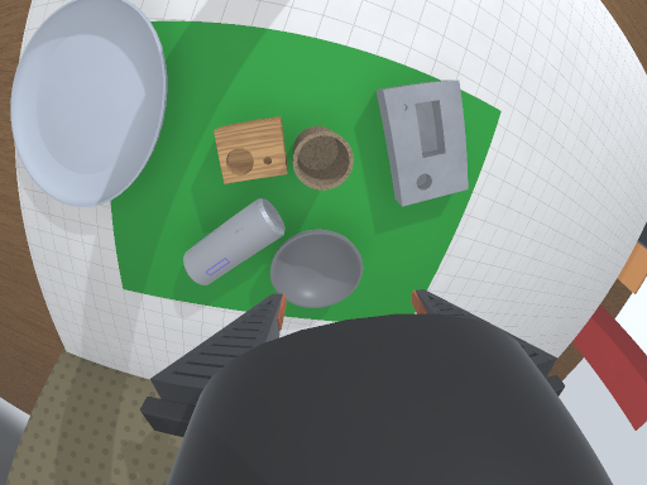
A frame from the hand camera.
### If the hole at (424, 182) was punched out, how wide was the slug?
0.9 inches

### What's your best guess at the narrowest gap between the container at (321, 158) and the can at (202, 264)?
2.2 inches

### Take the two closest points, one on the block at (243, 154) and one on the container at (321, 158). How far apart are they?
0.3 inches

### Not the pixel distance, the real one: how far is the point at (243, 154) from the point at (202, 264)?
5.5 inches

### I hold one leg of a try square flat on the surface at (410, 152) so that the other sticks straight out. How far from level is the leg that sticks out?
90 degrees

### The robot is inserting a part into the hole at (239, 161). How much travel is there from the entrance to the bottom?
0.5 inches

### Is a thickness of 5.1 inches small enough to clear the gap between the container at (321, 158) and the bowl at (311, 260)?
no

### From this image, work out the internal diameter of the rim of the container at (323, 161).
2.0 inches

